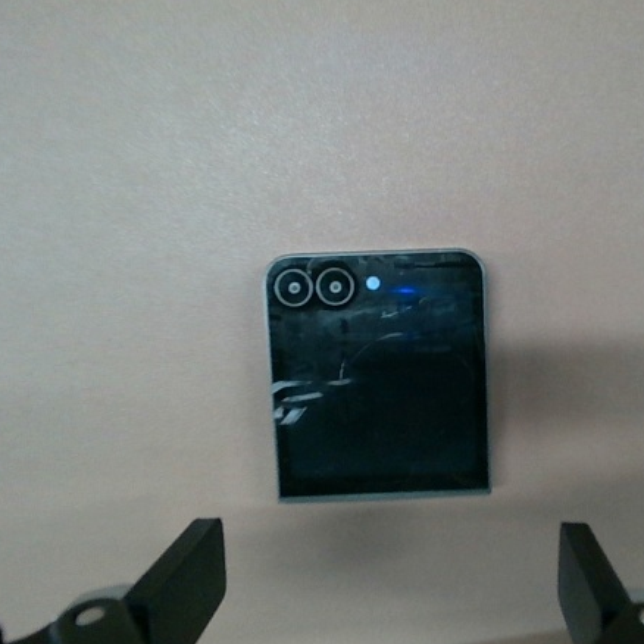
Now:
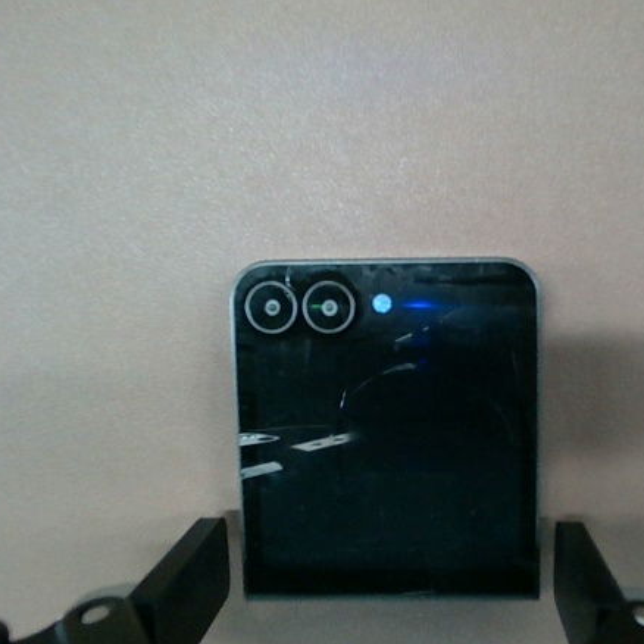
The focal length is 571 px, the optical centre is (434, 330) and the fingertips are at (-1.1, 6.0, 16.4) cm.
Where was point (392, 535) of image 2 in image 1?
[384, 454]
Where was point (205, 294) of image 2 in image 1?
[238, 281]
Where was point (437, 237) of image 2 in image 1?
[411, 235]
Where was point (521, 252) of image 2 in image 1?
[472, 244]
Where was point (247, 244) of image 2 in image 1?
[269, 242]
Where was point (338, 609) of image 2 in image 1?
[346, 514]
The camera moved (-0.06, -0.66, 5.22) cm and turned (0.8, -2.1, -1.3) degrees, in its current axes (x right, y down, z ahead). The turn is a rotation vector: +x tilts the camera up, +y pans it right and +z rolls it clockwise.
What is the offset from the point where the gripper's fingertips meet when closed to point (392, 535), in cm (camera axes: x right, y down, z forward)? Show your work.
Same point in image 1: (384, 454)
Lens distortion: small
Corrected for the turn = (384, 454) rotated by (-0.8, 2.1, 1.3) degrees = (402, 461)
Disparity in y = 461 - 535 = -74 px
Pixels from centre = 461 - 330 = 131 px
Depth = (focal length · move down - pixels from centre · move ahead) / disparity = (571 · (-0.66) - 131 · 5.22) / (-74) = (-376.86 - 683.82) / (-74) = -1060.68 / (-74) = 14.3 cm
Right of the camera = (x - centre x) · depth / focal length = (392 - 434) · 14.3 / 571 = -1.1 cm
Down from the camera = (y - centre y) · depth / focal length = (535 - 330) · 14.3 / 571 = 5.1 cm
From the fingertips = (right, down, depth) - fingertips = (-1.1, 5.1, 14.3) - (-1.1, 6.0, 16.4) = (0.0, -0.9, -2.1) cm
Is that point where the fingertips would close? maybe
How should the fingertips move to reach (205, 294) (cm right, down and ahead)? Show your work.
Same point in image 1: (238, 281)
Lens distortion: small
Corrected for the turn = (238, 281) rotated by (-0.8, 2.1, 1.3) degrees = (262, 285)
Disparity in x = 262 - 205 = 57 px
Pixels from centre = 262 - 434 = -172 px
Depth = (focal length · move right - pixels from centre · move ahead) / disparity = (571 · (-0.06) - (-172) · 5.22) / 57 = (-34.26 - (-897.84)) / 57 = 863.58 / 57 = 15.2 cm
Right of the camera = (x - centre x) · depth / focal length = (205 - 434) · 15.2 / 571 = -6.1 cm
Down from the camera = (y - centre y) · depth / focal length = (294 - 330) · 15.2 / 571 = -1.0 cm
From the fingertips = (right, down, depth) - fingertips = (-6.1, -1.0, 15.2) - (-1.1, 6.0, 16.4) = (-5.0, -7.0, -1.2) cm
Is that point where the fingertips would close? no
